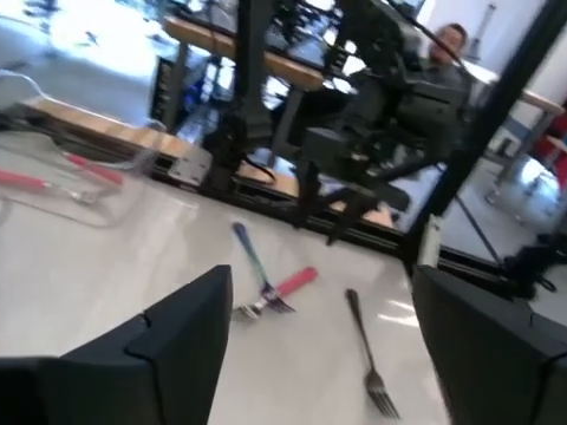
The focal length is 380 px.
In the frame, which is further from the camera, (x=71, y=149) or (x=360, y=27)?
(x=71, y=149)

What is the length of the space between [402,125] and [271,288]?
0.900 feet

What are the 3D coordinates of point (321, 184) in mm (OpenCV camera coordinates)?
(48, -35, 478)

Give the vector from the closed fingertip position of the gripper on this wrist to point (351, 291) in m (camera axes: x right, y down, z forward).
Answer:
(0.093, 0.101, 0.477)

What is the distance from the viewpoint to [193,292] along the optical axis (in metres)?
0.09

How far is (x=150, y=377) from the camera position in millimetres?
58

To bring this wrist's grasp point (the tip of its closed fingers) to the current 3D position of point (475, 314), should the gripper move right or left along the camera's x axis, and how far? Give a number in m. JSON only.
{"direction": "right", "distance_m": 0.027}

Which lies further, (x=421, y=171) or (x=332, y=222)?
(x=332, y=222)

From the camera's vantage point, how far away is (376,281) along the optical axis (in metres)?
0.63

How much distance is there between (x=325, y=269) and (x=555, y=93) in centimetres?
380.6

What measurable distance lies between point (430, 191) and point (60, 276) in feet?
1.82

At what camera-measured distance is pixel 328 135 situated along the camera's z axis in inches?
17.24

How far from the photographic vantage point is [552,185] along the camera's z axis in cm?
343.3

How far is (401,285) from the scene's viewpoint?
0.64 metres

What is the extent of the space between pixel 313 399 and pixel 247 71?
1.535 ft

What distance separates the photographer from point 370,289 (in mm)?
608

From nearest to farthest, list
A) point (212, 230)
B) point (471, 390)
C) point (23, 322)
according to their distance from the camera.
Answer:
point (471, 390) < point (23, 322) < point (212, 230)

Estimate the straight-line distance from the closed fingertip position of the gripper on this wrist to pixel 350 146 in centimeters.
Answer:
34.8

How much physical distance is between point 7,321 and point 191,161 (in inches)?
14.33

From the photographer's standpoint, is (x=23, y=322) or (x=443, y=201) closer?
(x=23, y=322)

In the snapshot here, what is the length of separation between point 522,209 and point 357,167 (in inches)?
144.18

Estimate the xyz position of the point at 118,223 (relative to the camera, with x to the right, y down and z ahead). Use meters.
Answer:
(-0.242, 0.016, 0.563)

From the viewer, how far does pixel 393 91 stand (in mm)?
435

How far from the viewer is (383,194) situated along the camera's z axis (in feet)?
1.53

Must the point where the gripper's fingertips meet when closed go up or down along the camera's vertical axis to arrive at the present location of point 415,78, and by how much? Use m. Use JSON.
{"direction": "up", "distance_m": 0.169}

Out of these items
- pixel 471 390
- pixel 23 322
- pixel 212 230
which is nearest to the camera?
pixel 471 390

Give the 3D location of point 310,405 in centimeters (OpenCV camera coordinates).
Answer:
(2.9, 20.9, 40.9)
